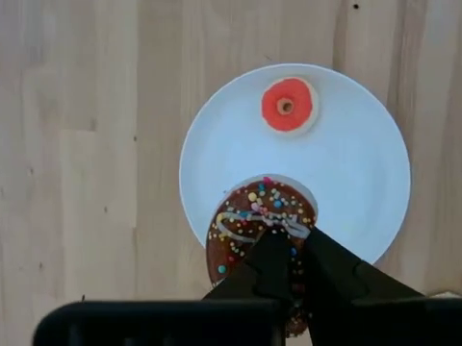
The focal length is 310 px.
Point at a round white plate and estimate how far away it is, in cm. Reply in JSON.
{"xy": [345, 159], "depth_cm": 27.0}
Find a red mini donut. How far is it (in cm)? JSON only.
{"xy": [289, 97], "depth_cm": 25.6}
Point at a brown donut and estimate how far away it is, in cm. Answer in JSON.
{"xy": [268, 200], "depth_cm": 10.0}
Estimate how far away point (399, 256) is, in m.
0.285
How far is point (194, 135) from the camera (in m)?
0.283
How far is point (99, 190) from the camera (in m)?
0.337
